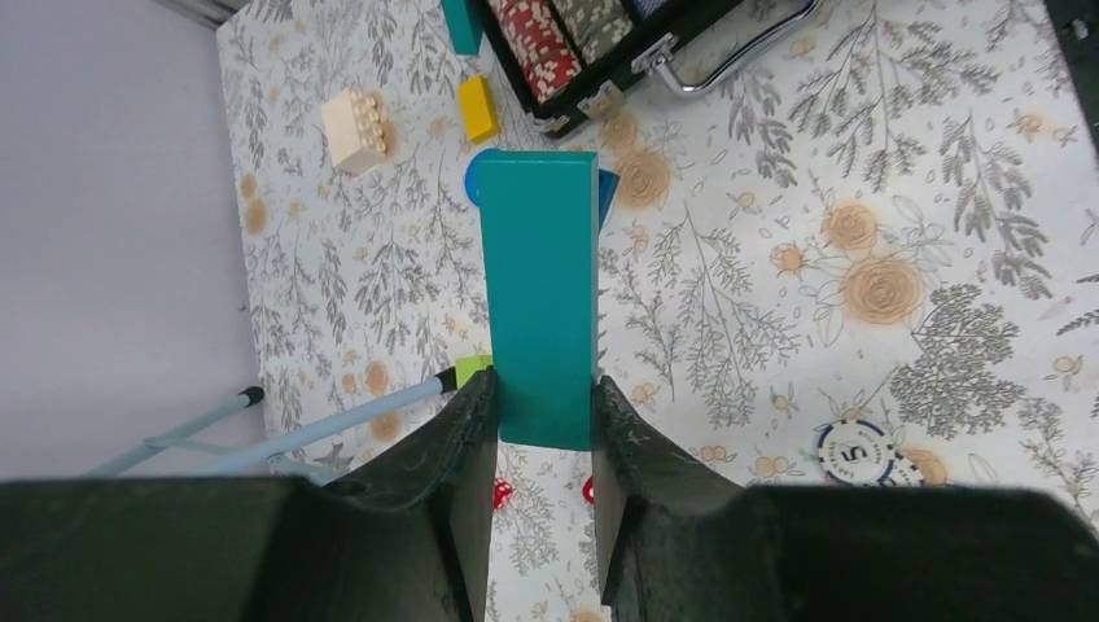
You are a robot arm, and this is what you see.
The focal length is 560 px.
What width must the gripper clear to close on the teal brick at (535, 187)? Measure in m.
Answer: 0.025
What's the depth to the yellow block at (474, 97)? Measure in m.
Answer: 0.459
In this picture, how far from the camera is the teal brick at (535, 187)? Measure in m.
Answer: 0.119
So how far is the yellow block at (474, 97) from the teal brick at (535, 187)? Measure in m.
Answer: 0.378
